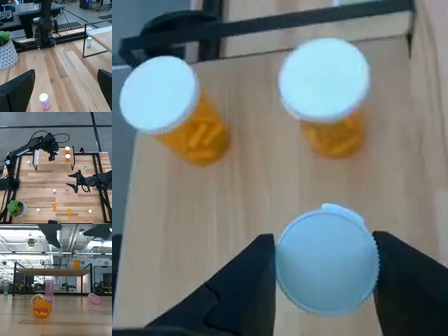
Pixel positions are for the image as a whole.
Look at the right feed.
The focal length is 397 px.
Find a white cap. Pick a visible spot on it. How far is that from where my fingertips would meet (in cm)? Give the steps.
Where the fingertips would meet: pixel (321, 252), depth ~ 11.0 cm
White cap: pixel (286, 269), depth ~ 10.0 cm
Forward = object depth - fingertip depth = 10.0 - 11.0 = -1.0 cm
Right of the fingertips ~ -1.0 cm
Down from the fingertips ~ 0.3 cm
Straight-line distance = sqrt(forward**2 + right**2 + down**2) = sqrt((-1.0)**2 + (-1.0)**2 + 0.3**2) = 1.4 cm
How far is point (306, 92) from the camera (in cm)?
19.7
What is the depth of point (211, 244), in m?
0.247
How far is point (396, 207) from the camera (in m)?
0.233
